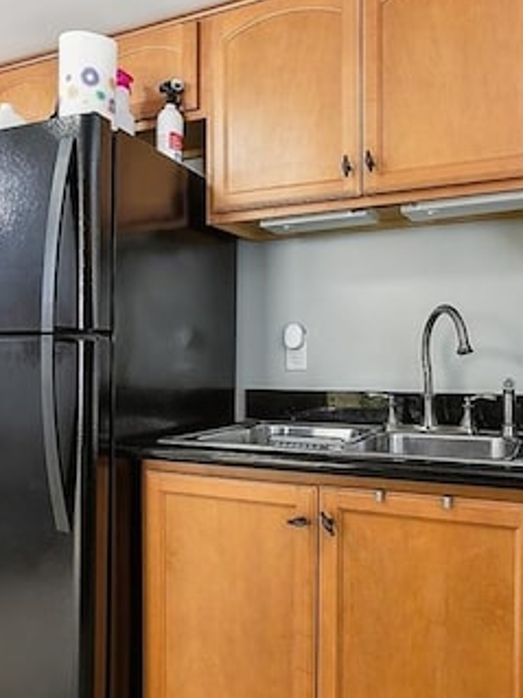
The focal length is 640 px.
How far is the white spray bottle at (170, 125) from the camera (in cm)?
192.7
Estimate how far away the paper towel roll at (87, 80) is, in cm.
174.3
